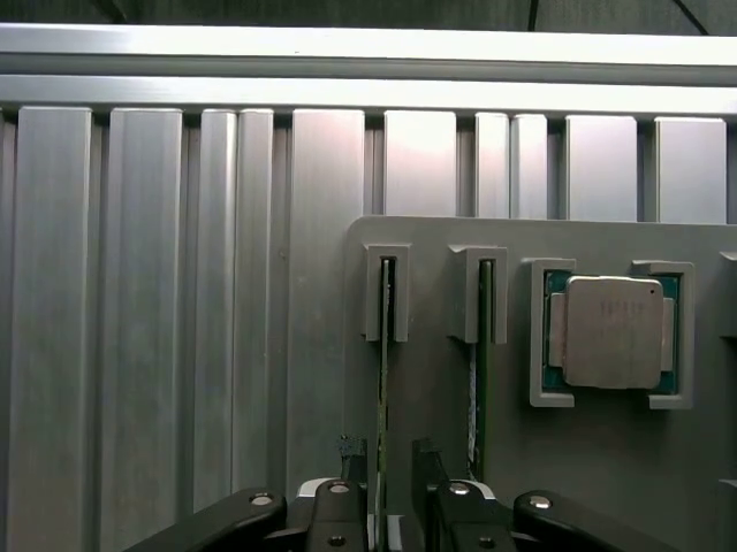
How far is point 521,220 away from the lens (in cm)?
19.0

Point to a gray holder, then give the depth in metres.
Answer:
(438, 403), 0.187 metres

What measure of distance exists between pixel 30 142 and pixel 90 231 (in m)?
0.047

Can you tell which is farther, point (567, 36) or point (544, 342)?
point (567, 36)

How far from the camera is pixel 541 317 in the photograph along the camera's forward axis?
17.6 cm

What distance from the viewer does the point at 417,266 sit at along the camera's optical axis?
7.45 inches

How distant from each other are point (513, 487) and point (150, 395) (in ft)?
0.517

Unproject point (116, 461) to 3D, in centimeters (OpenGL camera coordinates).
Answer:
(-10.7, -7.7, -19.2)

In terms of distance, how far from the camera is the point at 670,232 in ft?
0.625

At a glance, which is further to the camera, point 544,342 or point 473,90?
point 473,90

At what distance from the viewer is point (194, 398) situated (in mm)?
195

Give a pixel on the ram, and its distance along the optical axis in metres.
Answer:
[382, 367], 0.163 metres

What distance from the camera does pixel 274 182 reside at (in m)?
0.198

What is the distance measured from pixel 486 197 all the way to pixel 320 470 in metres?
0.137

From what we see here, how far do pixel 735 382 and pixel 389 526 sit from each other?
15.6 cm

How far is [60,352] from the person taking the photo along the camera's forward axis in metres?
0.193

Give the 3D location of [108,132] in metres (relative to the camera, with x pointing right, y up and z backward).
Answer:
(-0.114, 0.066, -0.198)

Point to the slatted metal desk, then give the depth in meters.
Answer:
(151, 322), 0.194 meters

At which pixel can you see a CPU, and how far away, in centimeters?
(612, 334), 17.3 centimeters

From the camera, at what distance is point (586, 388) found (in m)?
0.187
